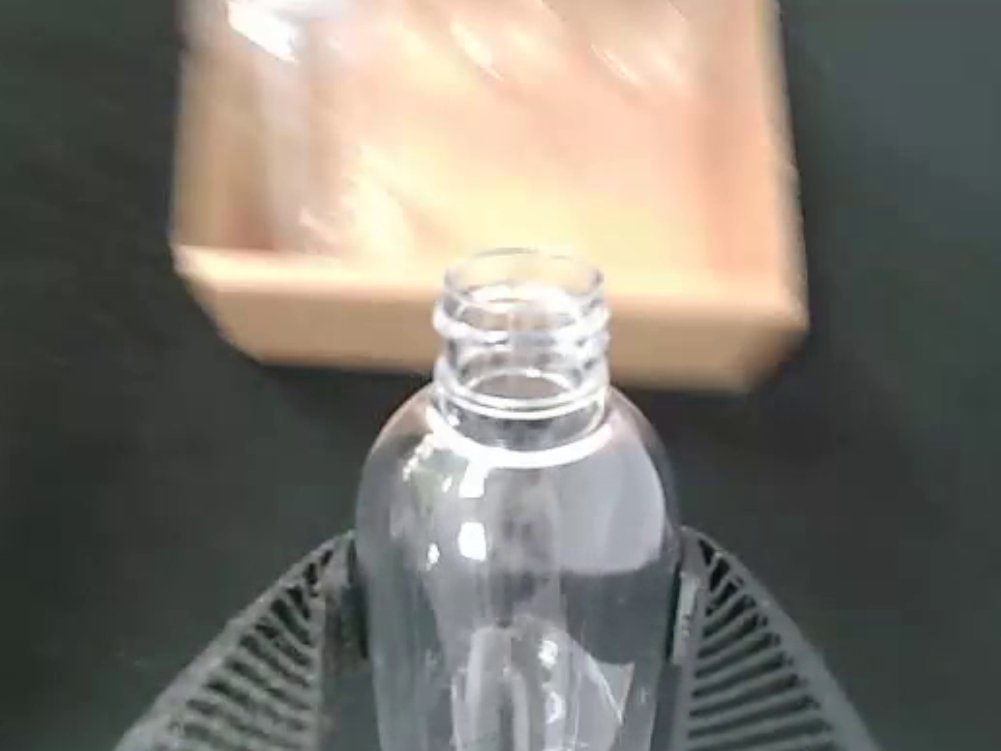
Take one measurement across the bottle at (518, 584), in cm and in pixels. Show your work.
Real size ≈ 4.4 cm
Edges: (361, 584), (674, 584)
Apparent size = 674 − 361 = 313 px
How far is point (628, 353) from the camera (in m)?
0.263
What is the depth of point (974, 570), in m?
0.265
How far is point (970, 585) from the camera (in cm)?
26.4
